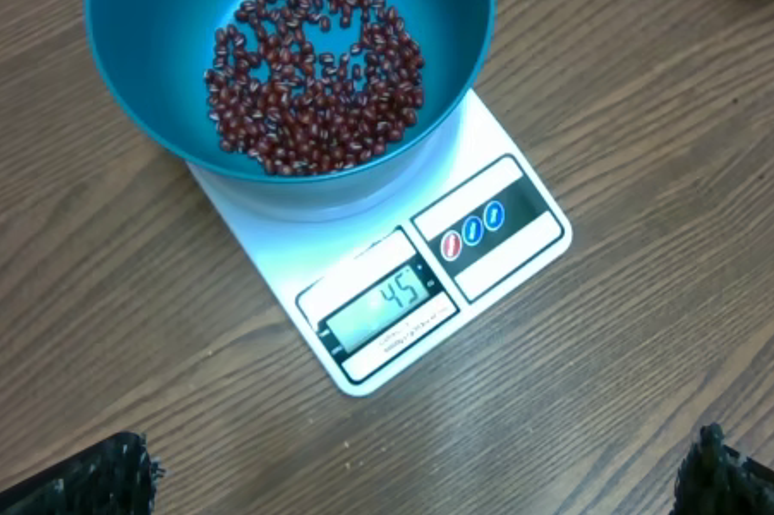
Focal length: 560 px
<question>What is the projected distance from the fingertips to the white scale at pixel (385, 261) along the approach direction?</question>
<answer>194 millimetres</answer>
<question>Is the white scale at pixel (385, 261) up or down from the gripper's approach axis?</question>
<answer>down</answer>
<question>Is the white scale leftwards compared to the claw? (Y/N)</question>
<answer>Y</answer>
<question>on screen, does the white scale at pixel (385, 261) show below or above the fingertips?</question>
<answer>above</answer>
